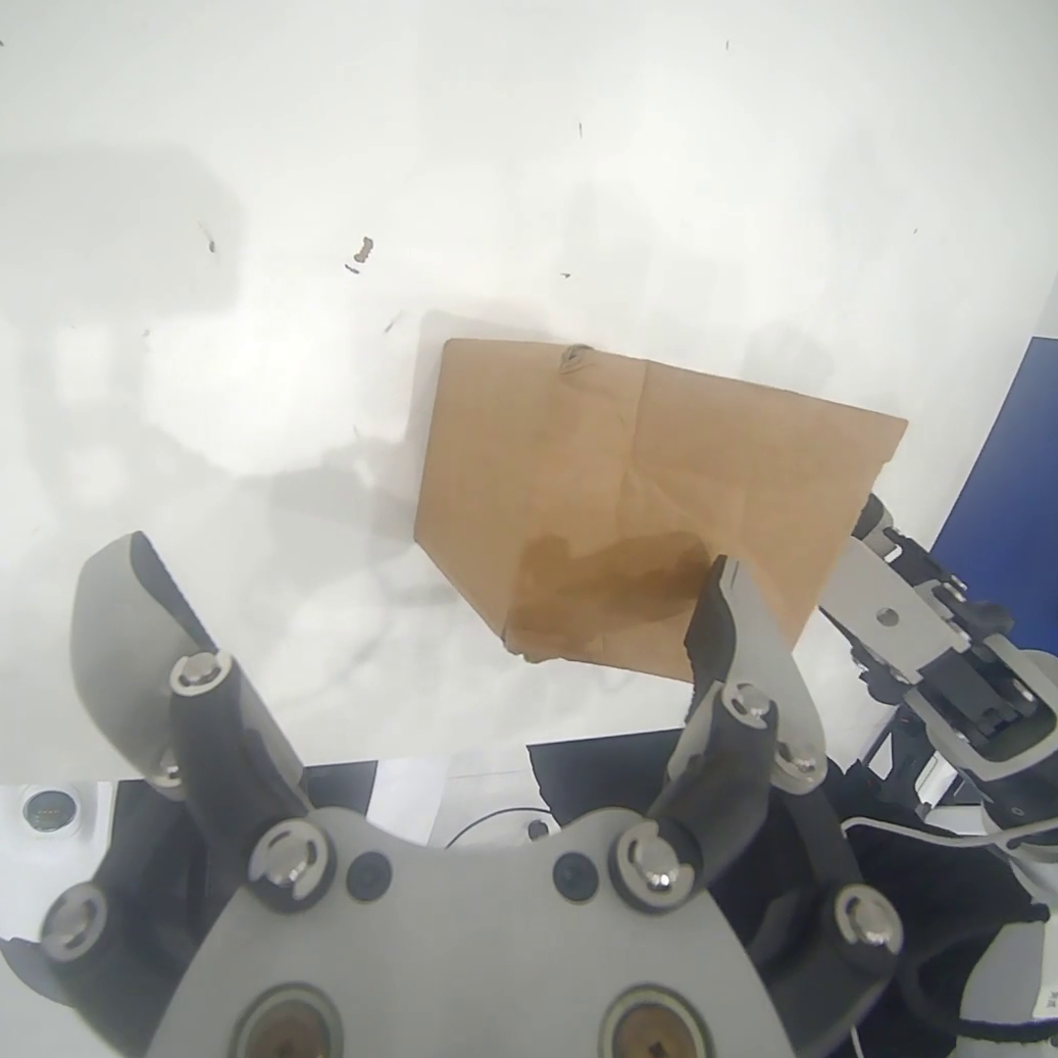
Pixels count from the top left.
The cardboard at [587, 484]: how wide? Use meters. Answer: Something like 0.078m.
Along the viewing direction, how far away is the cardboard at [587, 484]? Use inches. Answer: Roughly 4.5in from the viewpoint.
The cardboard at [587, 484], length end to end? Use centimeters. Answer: I'd guess 12.8cm.
